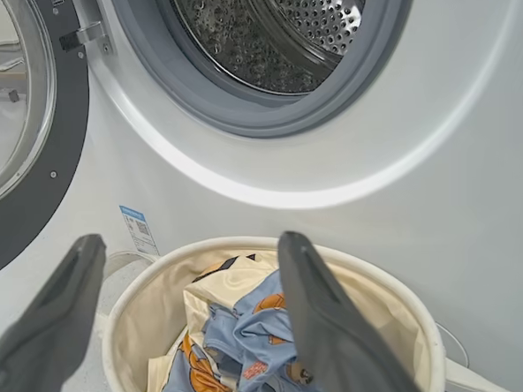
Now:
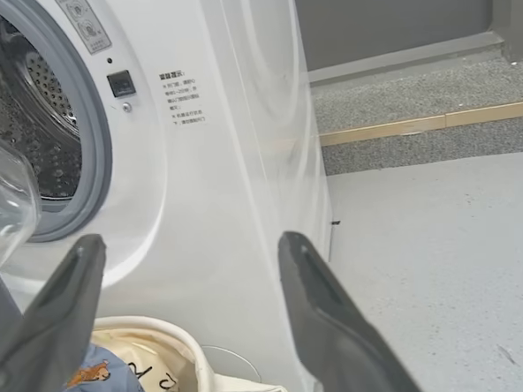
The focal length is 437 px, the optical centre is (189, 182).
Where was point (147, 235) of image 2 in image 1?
[398, 159]
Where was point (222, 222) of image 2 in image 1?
out of view
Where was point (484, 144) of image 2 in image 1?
out of view
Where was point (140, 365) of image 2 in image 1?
hidden
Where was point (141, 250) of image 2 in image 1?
[382, 176]
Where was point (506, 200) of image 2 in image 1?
out of view
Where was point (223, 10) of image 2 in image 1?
out of view
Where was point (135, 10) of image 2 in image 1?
out of view
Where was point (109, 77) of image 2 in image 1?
out of view
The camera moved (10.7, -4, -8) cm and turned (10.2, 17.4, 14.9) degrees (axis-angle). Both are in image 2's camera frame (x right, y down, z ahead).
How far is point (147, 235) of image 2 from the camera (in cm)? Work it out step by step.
In image 1: (398, 159)
Lens distortion: small
Corrected for the turn = (398, 159) rotated by (-10.2, -17.4, -14.9) degrees = (251, 203)
Parallax in x = 251 − 147 = 104 px
Pixels from centre = 251 − 189 = 62 px
Depth = (focal length × move right − pixels from centre × move ahead) ÷ parallax = (437 × 10.7 − 62 × (-8)) ÷ 104 = (4675.9 − (-496)) ÷ 104 = 5171.9 ÷ 104 = 49.7 cm
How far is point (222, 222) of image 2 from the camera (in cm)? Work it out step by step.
In image 1: out of view, so can't triangulate
Depth ≈ 43.1 cm
